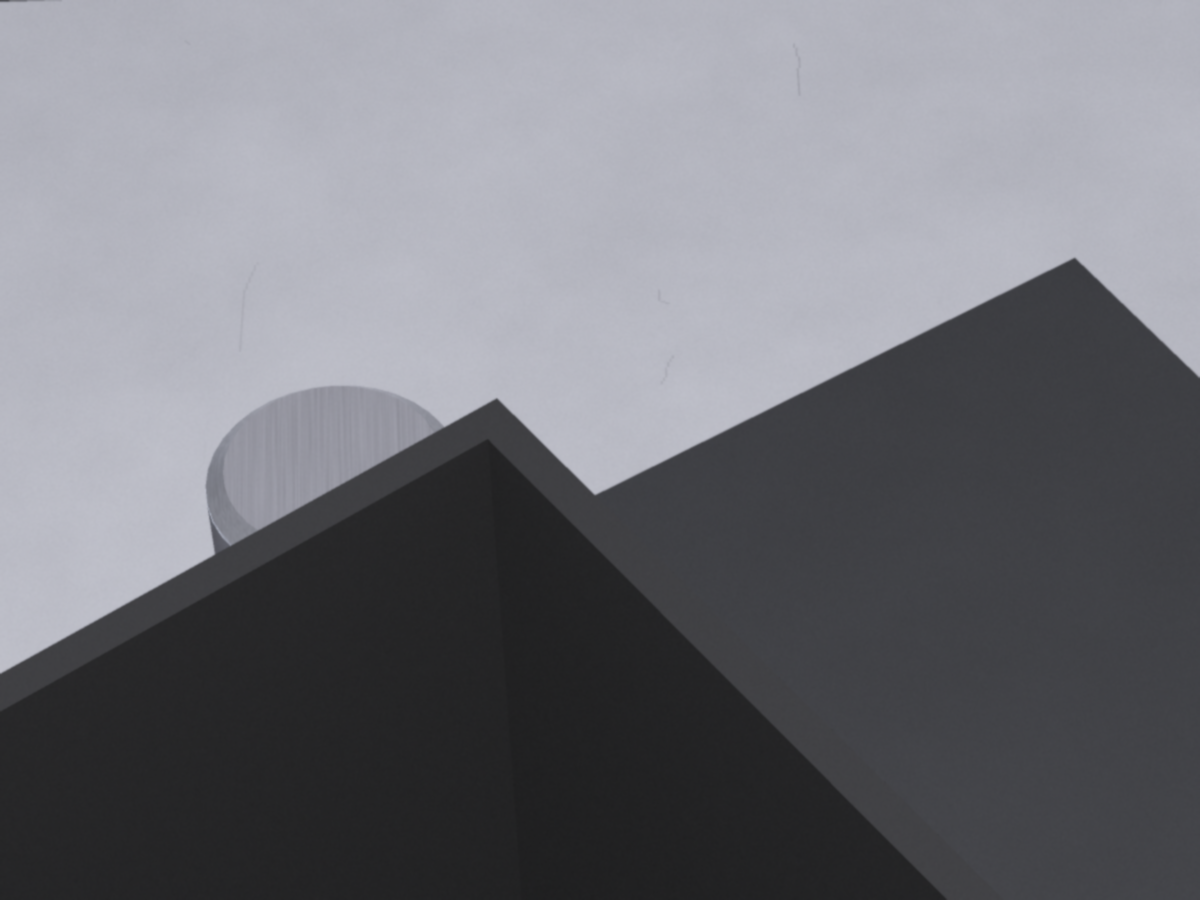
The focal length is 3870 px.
Query: I want to know how far the point at column 862, row 674 is from the camera. Measure in millimetres.
Result: Approximately 875 mm.
Query: Does the camera see the point at column 574, row 885 at a greater distance than the point at column 518, row 377?
Result: no
Query: Which of the two, the point at column 474, row 796 or the point at column 135, row 581, is further from the camera?
Result: I'd go with the point at column 135, row 581.
Query: Find the depth of the point at column 247, row 776. Measure in millimetres.
Result: Approximately 770 mm.
Query: depth from camera for the point at column 872, row 749
Measure in millimetres.
Result: 860 mm or so.
Query: How far is the point at column 574, row 885 located from the point at column 872, row 749? Measure in millimetres.
Result: I'd say 77 mm.
